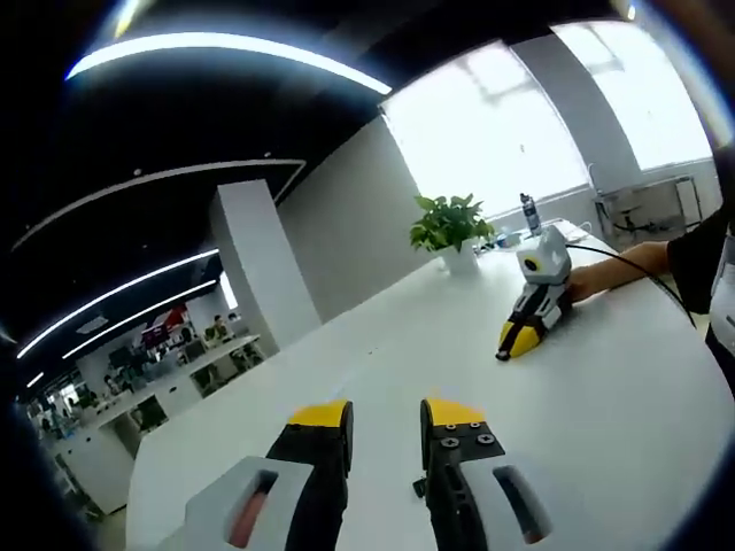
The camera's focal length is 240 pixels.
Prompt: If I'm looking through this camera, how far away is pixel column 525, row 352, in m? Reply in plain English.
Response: Pixel column 525, row 352 lies at roughly 0.292 m from the camera.

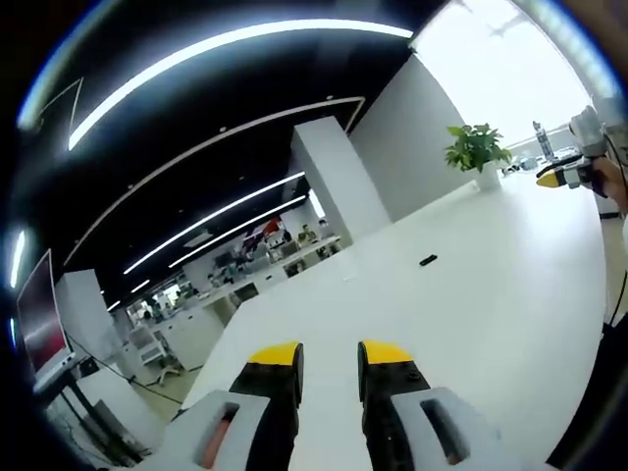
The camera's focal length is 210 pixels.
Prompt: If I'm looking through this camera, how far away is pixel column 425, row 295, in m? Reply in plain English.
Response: Pixel column 425, row 295 lies at roughly 0.293 m from the camera.

